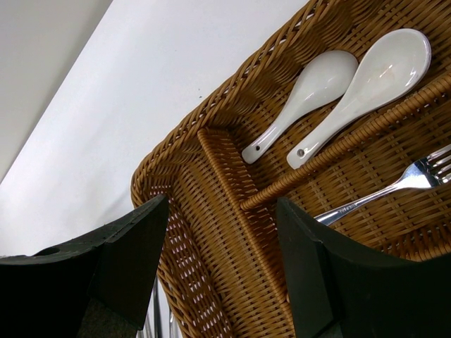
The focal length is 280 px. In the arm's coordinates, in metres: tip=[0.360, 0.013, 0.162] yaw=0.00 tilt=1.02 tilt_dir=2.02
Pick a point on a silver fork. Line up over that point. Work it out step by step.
Silver fork: at (418, 176)
Where the gripper would land: (311, 188)
Gap right in the picture: about 0.086 m
Gap up in the picture: about 0.012 m
Picture right, in the arm's axes = (cos(yaw), sin(yaw)) = (cos(0.00), sin(0.00)) = (1.000, 0.000)
Picture up, in the arm's axes = (-sin(yaw), cos(yaw)) = (0.000, 1.000)
Move = gap right * picture right + gap up * picture up = 0.086 * (1.000, 0.000) + 0.012 * (0.000, 1.000) = (0.086, 0.012) m
Target = tip + move = (0.360, 0.013) + (0.086, 0.012) = (0.446, 0.025) m
Length of the move = sqrt(0.086^2 + 0.012^2) = 0.087 m
Lined up already (within 0.02 m)? 0.087 >= 0.02, so no
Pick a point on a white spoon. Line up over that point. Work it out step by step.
White spoon: at (397, 61)
Where the gripper would land: (311, 188)
Gap right in the picture: about 0.074 m
Gap up in the picture: about 0.095 m
Picture right, in the arm's axes = (cos(yaw), sin(yaw)) = (cos(0.00), sin(0.00)) = (1.000, 0.000)
Picture up, in the arm's axes = (-sin(yaw), cos(yaw)) = (0.000, 1.000)
Move = gap right * picture right + gap up * picture up = 0.074 * (1.000, 0.000) + 0.095 * (0.000, 1.000) = (0.074, 0.095) m
Target = tip + move = (0.360, 0.013) + (0.074, 0.095) = (0.434, 0.108) m
Length of the move = sqrt(0.074^2 + 0.095^2) = 0.120 m
Lined up already (within 0.02 m)? 0.120 >= 0.02, so no
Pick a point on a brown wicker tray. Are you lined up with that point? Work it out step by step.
Brown wicker tray: at (221, 269)
Where the gripper would land: (311, 188)
Gap right in the picture: about -0.104 m
Gap up in the picture: about -0.098 m
Picture right, in the arm's axes = (cos(yaw), sin(yaw)) = (cos(0.00), sin(0.00)) = (1.000, 0.000)
Picture up, in the arm's axes = (-sin(yaw), cos(yaw)) = (0.000, 1.000)
Move = gap right * picture right + gap up * picture up = -0.104 * (1.000, 0.000) + (-0.098) * (0.000, 1.000) = (-0.104, -0.098) m
Target = tip + move = (0.360, 0.013) + (-0.104, -0.098) = (0.256, -0.085) m
Length of the move = sqrt((-0.104)^2 + (-0.098)^2) = 0.143 m
Lined up (within 0.02 m)? 0.143 >= 0.02, so no
